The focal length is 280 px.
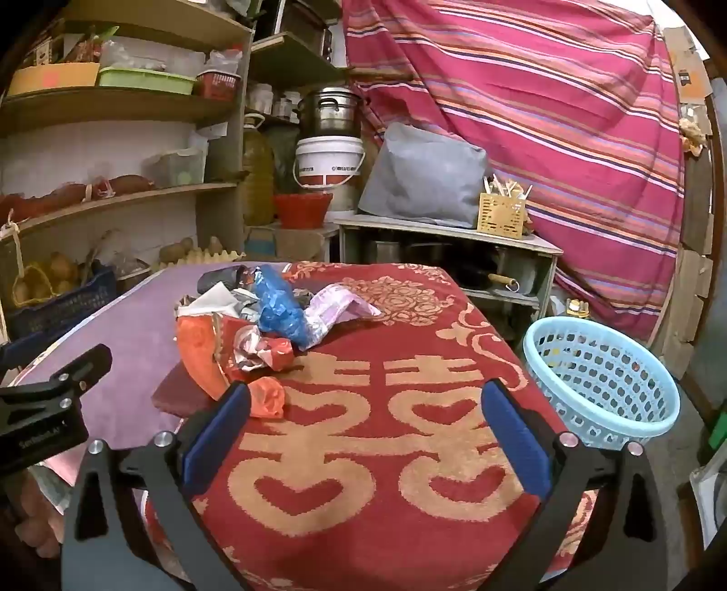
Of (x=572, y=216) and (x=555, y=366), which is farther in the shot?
(x=572, y=216)

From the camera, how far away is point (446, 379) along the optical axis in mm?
265

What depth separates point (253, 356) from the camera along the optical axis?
9.70 inches

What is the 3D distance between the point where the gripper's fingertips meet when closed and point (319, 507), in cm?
9.9

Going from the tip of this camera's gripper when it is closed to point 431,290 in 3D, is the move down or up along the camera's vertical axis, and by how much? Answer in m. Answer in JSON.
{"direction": "up", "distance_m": 0.051}

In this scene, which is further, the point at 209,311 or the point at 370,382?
the point at 209,311

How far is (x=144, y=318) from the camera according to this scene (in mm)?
355

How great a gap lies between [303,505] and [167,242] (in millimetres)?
1084

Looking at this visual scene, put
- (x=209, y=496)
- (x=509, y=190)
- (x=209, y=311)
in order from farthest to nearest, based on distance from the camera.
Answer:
1. (x=509, y=190)
2. (x=209, y=311)
3. (x=209, y=496)

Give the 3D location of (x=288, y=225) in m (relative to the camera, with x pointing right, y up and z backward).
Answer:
(-0.275, 0.265, -0.964)

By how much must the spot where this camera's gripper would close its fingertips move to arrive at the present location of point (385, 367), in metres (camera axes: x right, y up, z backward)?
(0.020, -0.035, -0.157)

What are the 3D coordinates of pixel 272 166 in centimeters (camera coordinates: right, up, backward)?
(-40.4, 57.6, -108.1)

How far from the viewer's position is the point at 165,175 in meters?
0.640

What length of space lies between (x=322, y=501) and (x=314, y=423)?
0.236ft

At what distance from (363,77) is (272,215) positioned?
84.2 centimetres

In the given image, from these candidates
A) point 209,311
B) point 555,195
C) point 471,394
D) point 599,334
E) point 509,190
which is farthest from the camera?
point 555,195

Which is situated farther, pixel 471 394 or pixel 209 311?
pixel 209 311

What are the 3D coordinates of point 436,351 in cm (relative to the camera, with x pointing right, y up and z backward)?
(8.3, -6.1, -31.3)

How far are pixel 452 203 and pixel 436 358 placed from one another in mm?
732

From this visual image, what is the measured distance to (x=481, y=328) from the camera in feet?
1.171

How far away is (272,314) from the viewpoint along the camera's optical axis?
0.282m

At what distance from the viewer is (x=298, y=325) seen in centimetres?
28.5

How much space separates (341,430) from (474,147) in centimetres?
95.3

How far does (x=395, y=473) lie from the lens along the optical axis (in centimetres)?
16.5

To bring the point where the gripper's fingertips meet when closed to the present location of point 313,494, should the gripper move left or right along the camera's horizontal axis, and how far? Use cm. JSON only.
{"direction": "left", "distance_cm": 3.5}

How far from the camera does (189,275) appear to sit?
54.9cm

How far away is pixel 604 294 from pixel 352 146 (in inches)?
54.00
